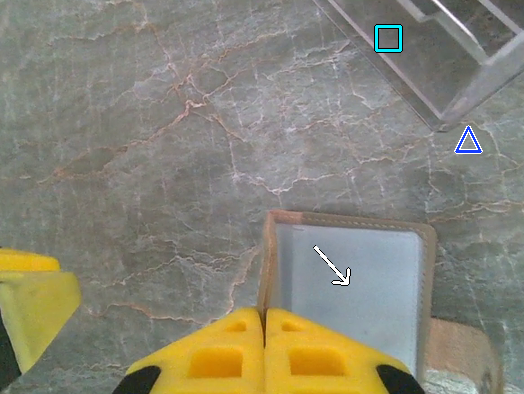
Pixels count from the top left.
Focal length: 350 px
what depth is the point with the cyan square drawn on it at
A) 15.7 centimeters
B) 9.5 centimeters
A) 15.7 centimeters
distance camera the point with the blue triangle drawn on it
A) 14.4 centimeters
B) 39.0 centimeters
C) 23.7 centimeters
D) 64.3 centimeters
A) 14.4 centimeters
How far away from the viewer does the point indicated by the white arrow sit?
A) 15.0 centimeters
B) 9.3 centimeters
A) 15.0 centimeters
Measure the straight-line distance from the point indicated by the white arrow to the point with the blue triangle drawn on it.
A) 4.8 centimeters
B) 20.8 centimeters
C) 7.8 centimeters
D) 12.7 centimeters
C) 7.8 centimeters
